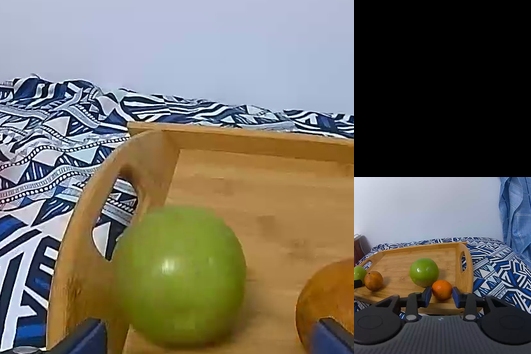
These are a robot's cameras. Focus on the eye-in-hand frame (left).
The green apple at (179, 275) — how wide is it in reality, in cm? 5.4cm
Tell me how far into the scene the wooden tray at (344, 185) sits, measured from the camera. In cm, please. 33.4cm
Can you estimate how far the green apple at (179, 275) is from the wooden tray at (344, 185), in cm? 19.3cm
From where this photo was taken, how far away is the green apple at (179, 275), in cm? 18.0cm
